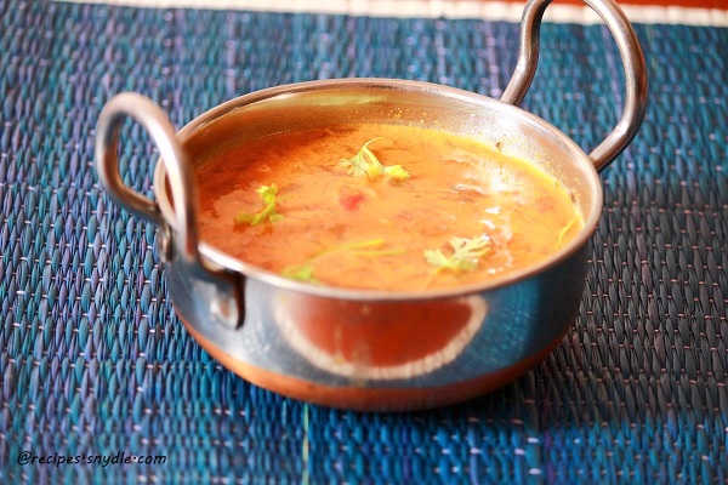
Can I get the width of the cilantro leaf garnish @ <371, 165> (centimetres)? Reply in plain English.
The span of the cilantro leaf garnish @ <371, 165> from edge to edge is 1.5cm.

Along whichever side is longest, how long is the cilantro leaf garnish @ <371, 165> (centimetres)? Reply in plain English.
At its longest, the cilantro leaf garnish @ <371, 165> measures roughly 2.4cm.

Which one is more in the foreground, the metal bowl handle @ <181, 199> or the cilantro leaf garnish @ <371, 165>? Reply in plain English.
Between the metal bowl handle @ <181, 199> and the cilantro leaf garnish @ <371, 165>, the one that comes first in depth is the metal bowl handle.

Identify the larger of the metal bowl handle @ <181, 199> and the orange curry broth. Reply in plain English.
Comparing the metal bowl handle @ <181, 199> with the orange curry broth by longest dimension, the larger is the orange curry broth.

